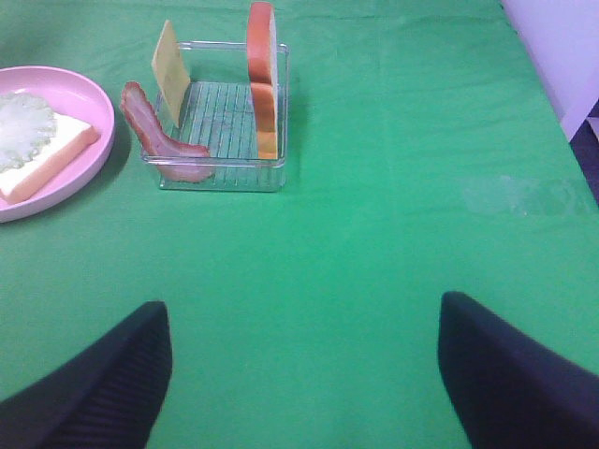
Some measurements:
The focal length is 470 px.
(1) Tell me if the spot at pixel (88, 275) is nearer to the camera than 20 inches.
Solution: yes
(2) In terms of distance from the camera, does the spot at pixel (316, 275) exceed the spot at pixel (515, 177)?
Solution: no
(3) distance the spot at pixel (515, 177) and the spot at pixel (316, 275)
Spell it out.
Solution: nine inches
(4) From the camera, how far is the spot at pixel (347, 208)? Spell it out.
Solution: eighteen inches
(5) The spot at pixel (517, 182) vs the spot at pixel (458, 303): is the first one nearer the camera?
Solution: no
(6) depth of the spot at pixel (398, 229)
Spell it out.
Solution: seventeen inches
